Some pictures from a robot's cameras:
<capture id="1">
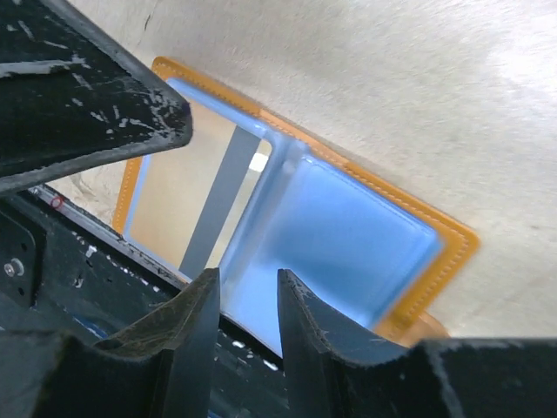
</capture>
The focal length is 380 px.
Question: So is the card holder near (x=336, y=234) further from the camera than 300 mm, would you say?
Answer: No.

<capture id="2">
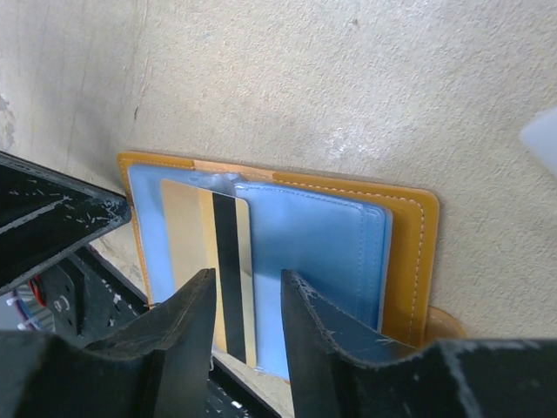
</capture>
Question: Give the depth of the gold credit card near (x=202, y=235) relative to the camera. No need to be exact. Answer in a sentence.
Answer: The depth is 172 mm.

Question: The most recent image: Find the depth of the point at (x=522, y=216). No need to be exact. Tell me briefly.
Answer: About 107 mm from the camera.

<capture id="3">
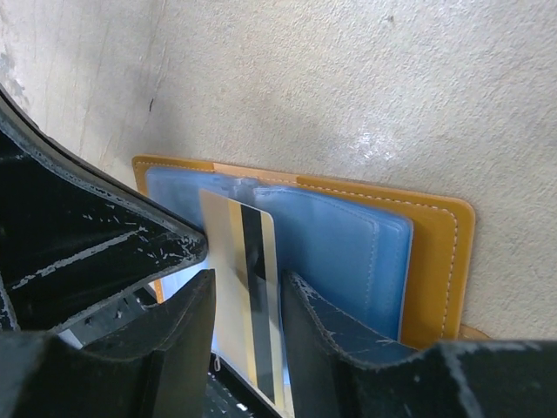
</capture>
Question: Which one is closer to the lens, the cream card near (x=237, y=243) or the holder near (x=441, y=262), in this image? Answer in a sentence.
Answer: That would be the holder.

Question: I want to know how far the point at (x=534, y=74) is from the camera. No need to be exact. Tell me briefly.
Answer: Estimated at 90 mm.

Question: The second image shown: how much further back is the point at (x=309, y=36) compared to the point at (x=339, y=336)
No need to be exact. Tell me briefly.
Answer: 42 mm more distance.

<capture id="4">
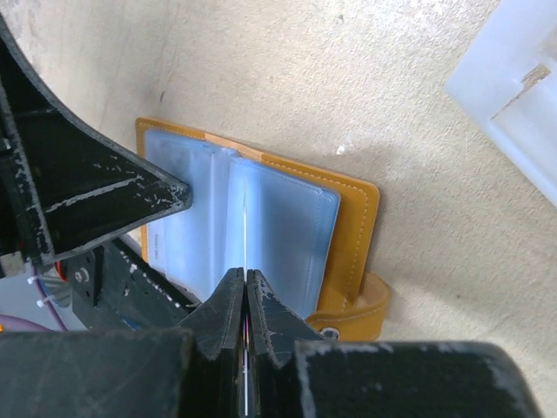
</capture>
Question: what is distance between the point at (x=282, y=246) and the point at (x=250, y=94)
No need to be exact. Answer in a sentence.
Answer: I get 74 mm.

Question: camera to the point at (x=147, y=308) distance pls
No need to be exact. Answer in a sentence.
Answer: It's roughly 291 mm from the lens.

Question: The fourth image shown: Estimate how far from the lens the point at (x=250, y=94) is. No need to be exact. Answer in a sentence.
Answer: Its depth is about 181 mm.

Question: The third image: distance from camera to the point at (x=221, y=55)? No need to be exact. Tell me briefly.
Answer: Depth: 143 mm.

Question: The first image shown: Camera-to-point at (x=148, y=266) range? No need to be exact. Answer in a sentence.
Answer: It's roughly 220 mm from the lens.

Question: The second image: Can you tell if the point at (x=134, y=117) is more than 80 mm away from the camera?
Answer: Yes.

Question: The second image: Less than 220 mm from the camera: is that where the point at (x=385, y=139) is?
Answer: Yes.

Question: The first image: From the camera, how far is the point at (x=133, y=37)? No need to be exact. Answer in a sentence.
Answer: It's about 178 mm away.

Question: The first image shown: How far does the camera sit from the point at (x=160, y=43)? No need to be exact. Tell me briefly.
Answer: Looks like 174 mm.

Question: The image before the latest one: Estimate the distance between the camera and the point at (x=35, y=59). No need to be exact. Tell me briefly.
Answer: Roughly 234 mm.

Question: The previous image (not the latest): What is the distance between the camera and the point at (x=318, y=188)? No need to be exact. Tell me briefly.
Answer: Maybe 134 mm.

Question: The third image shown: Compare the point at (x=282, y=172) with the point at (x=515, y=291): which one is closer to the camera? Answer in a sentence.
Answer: The nearer one is the point at (x=515, y=291).

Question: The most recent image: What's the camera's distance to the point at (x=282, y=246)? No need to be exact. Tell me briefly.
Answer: About 181 mm from the camera.

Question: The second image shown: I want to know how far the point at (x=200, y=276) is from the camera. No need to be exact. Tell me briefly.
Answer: 128 mm or so.

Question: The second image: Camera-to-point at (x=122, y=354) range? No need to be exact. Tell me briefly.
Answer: Roughly 64 mm.

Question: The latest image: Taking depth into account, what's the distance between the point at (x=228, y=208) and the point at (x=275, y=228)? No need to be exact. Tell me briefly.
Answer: 31 mm

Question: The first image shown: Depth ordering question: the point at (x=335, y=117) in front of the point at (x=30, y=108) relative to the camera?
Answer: No.

